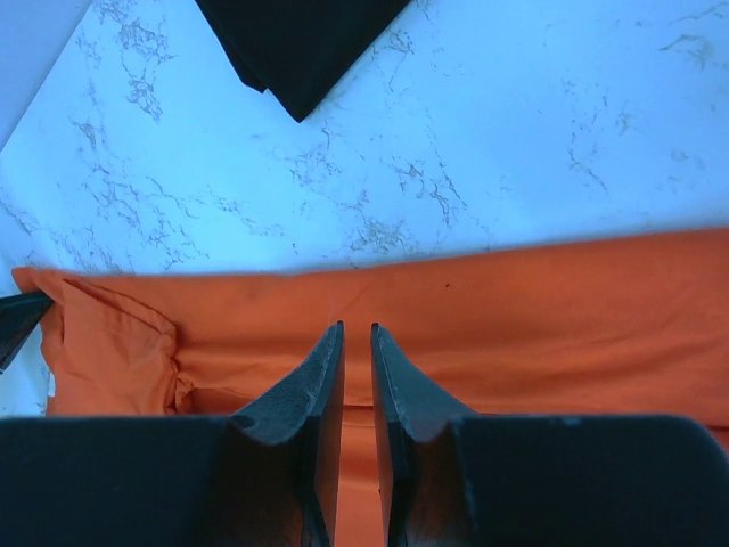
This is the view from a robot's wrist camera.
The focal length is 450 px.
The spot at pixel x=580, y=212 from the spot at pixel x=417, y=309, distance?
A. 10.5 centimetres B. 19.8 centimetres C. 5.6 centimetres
A
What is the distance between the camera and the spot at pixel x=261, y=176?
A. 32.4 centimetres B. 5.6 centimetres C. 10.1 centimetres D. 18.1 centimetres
A
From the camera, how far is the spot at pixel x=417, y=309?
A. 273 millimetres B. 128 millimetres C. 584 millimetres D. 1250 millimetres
A
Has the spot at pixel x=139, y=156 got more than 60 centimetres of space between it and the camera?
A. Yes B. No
B
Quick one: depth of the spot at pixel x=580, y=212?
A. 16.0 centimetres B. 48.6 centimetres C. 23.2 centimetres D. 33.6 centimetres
C
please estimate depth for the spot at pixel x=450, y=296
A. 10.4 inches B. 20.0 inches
A
